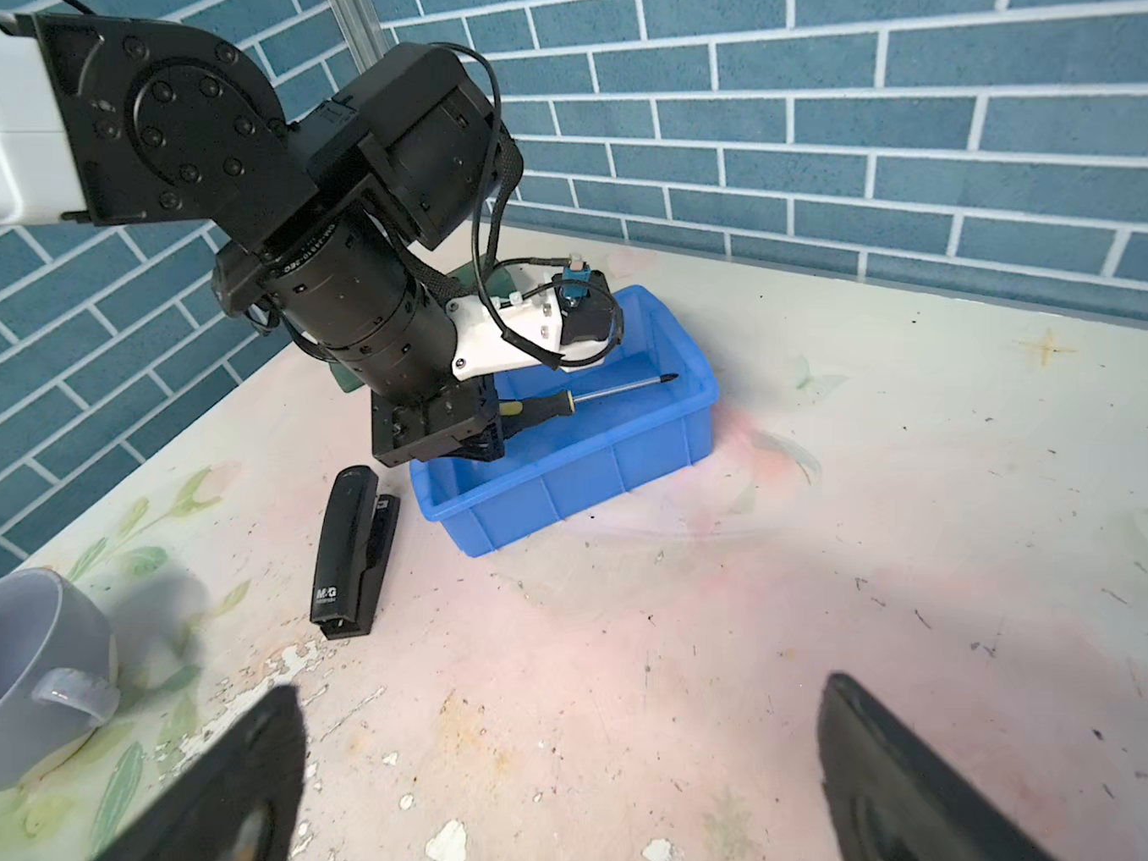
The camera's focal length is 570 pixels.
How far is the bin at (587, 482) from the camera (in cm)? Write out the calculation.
Actual size ~ 19.5 cm
Edges: (443, 527), (698, 348)
Size in the image = sqrt((698 - 443)**2 + (527 - 348)**2) = 312 px
Depth = focal length * actual size / size in the image = 570 * 19.5 / 312 = 35.6 cm
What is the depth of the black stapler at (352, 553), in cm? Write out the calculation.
Actual size ~ 4.8 cm
Edges: (319, 545), (387, 562)
Size in the image = sqrt((387 - 319)**2 + (562 - 545)**2) = 70 px
Depth = focal length * actual size / size in the image = 570 * 4.8 / 70 = 39.1 cm
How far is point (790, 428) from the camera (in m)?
0.393
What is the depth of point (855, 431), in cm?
37.9
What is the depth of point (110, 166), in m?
0.182
